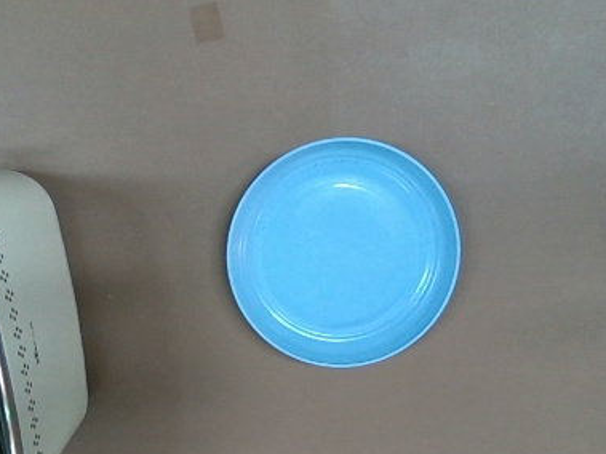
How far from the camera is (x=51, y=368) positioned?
44.7cm

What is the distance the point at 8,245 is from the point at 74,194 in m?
0.132

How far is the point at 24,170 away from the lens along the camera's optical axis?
1.731ft

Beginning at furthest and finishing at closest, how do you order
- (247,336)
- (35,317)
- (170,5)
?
(247,336) → (170,5) → (35,317)

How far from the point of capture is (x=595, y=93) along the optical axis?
55.8 centimetres

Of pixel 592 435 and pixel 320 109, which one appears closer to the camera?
pixel 320 109

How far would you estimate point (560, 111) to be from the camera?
55.7 cm

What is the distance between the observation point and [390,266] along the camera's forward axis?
0.553m

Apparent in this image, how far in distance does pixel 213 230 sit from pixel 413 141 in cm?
18.9

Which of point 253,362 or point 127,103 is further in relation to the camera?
point 253,362

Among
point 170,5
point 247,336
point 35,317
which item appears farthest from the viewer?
point 247,336

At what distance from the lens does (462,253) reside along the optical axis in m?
0.565

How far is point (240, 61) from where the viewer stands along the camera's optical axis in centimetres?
53.2

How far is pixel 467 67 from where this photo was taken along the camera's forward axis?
0.547m

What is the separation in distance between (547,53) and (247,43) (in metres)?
0.251

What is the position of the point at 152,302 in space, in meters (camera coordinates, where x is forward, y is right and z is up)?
(0.550, -0.137, -0.069)

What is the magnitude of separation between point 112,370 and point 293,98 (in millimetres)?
294

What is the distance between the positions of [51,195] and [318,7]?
27.8 cm

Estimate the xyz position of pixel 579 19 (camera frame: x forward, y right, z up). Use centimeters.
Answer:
(55.0, 22.6, 16.9)

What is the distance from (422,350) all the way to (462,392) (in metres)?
0.057

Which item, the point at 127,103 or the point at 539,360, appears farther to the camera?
the point at 539,360

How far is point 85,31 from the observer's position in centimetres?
51.9

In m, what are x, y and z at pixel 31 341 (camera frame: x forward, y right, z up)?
(0.416, -0.192, -0.080)
